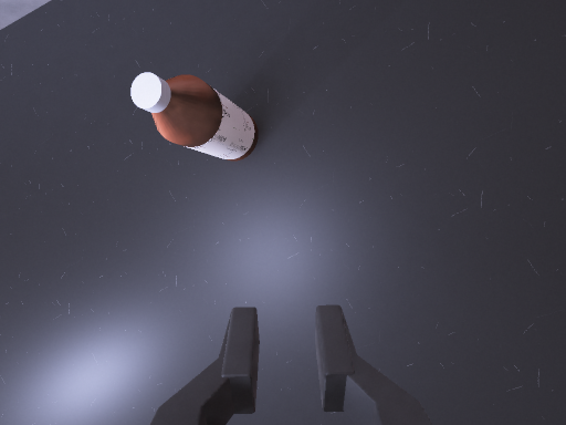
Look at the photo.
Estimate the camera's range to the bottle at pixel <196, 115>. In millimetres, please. 312 millimeters.
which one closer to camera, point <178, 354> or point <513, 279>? Point <513, 279>.
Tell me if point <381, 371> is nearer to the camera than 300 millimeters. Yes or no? No.
